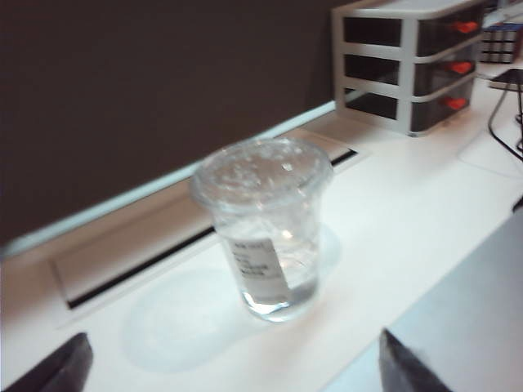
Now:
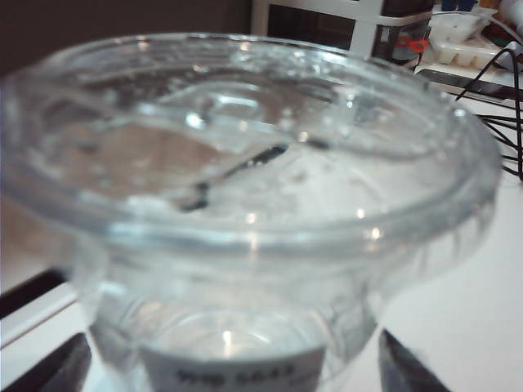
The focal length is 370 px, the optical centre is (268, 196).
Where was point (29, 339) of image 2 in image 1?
[200, 253]
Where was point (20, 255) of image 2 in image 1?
[196, 221]
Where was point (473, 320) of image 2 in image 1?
[423, 259]
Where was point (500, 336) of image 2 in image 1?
[436, 267]
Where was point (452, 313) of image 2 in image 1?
[411, 254]
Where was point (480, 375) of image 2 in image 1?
[409, 283]
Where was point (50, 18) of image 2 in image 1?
[205, 98]
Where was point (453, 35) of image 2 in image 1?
out of view
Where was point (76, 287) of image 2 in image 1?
[219, 235]
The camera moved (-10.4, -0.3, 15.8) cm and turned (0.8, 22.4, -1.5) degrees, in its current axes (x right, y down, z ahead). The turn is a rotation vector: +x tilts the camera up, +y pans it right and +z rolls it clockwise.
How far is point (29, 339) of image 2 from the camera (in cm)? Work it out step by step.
Match in image 1: (200, 253)
Lens distortion: small
With the camera's turn undone = (200, 253) rotated by (-0.8, -22.4, 1.5) degrees = (27, 264)
Shift in y = 264 − 339 = -75 px
Pixels from centre = 264 − 196 = 68 px
Depth = (focal length × move down − pixels from centre × move ahead) ÷ shift = (370 × (-0.3) − 68 × 15.8) ÷ (-75) = (-111 − 1074.4) ÷ (-75) = -1185.4 ÷ (-75) = 15.8 cm
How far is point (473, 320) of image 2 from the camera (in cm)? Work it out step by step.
Match in image 1: (423, 259)
Lens distortion: small
With the camera's turn undone = (423, 259) rotated by (-0.8, -22.4, 1.5) degrees = (269, 261)
Shift in x = 269 − 473 = -204 px
Pixels from centre = 269 − 268 = 1 px
Depth = (focal length × move right − pixels from centre × move ahead) ÷ shift = (370 × (-10.4) − 1 × 15.8) ÷ (-204) = (-3848 − 15.8) ÷ (-204) = -3863.8 ÷ (-204) = 18.9 cm
